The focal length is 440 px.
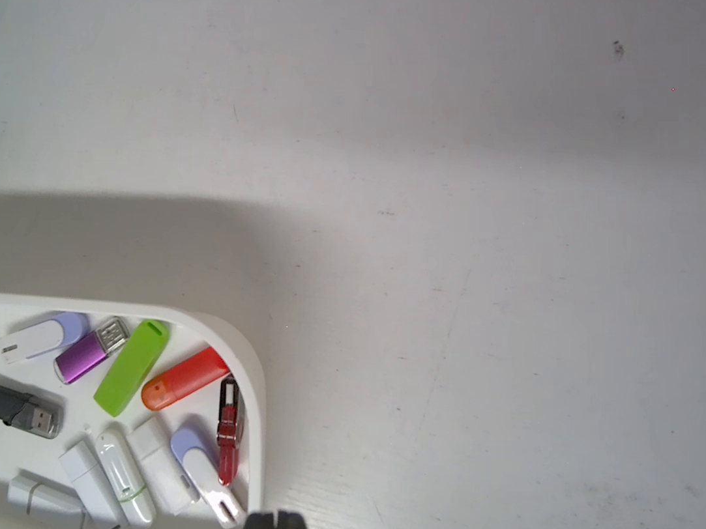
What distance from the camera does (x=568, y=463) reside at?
24.0 centimetres

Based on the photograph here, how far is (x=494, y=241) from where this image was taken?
23.9cm

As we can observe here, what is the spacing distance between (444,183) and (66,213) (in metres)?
0.214

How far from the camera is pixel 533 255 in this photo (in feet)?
0.784

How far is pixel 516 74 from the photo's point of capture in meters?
0.238

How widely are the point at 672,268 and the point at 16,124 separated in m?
0.357

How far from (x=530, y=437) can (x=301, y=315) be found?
128 millimetres

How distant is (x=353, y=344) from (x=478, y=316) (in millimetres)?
64

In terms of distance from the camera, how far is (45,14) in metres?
0.233

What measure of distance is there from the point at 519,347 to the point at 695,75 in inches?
5.41

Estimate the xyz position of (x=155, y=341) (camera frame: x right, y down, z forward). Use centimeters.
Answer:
(-11.1, 4.0, 22.9)

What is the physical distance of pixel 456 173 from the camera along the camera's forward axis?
238 millimetres

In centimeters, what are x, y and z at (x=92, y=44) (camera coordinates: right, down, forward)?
(-15.1, -11.9, 23.4)

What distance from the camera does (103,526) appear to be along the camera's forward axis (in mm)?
237

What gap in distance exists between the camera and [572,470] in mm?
240

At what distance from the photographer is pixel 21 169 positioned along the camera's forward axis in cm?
23.4

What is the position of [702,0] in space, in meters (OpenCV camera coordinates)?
(0.151, -0.110, 0.239)
